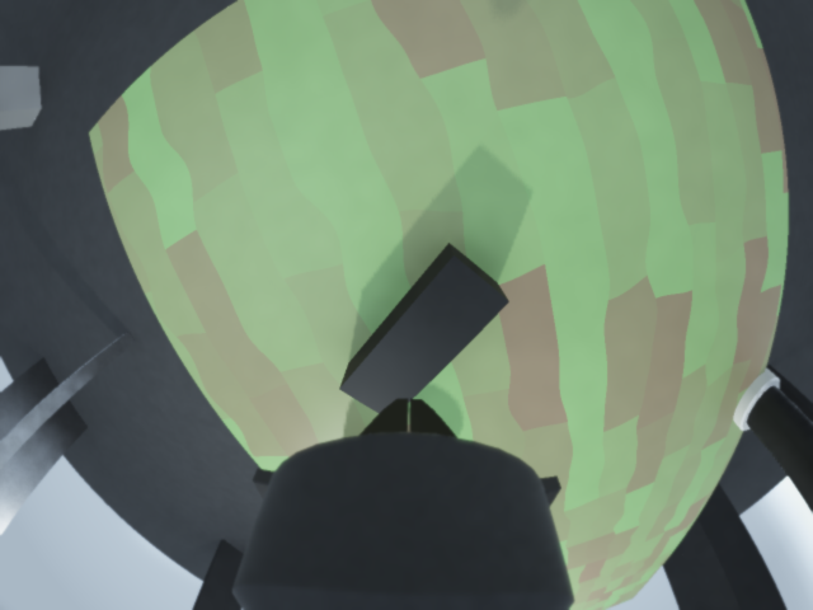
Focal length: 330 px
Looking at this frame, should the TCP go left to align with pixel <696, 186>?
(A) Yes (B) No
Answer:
B
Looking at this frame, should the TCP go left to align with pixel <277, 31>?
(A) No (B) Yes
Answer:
B
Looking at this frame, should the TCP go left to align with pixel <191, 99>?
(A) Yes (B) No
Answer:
A
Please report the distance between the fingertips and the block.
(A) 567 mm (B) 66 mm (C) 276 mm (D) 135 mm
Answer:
B
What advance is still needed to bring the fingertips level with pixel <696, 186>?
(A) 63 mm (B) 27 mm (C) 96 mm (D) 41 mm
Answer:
C
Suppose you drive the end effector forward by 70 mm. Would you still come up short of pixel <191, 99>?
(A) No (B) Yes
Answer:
B
